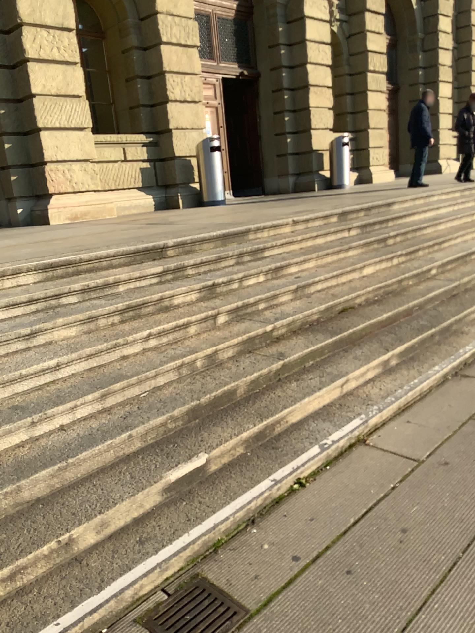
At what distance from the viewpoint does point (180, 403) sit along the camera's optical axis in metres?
2.99

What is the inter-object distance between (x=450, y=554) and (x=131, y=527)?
1.35 metres

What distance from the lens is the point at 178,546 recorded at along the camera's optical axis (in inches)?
85.4

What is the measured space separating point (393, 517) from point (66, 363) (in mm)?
1949

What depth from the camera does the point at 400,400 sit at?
132 inches

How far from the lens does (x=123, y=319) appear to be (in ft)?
11.7

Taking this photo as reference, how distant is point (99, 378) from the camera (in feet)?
9.89

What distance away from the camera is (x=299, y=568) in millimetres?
2135

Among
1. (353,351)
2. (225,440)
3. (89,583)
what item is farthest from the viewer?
(353,351)

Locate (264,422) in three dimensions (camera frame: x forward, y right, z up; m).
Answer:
(2.97, 0.16, -0.65)

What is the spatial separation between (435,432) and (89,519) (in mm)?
2051

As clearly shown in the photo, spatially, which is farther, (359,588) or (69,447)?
(69,447)

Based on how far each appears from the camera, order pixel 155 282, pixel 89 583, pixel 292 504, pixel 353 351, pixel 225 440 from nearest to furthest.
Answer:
1. pixel 89 583
2. pixel 292 504
3. pixel 225 440
4. pixel 353 351
5. pixel 155 282

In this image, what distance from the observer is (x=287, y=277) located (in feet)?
15.7

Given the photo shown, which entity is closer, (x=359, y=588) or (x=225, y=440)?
(x=359, y=588)

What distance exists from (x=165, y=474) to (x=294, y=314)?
1994mm

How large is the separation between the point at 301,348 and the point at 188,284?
3.65 feet

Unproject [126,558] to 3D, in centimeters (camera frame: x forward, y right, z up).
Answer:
(211, -45, -101)

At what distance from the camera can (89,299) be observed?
368 cm

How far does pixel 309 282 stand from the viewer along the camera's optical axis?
476 centimetres

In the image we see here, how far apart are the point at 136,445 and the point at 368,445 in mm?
1342

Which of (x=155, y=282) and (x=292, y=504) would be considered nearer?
(x=292, y=504)

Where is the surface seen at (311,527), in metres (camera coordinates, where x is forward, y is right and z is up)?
(2.38, 0.34, -0.99)
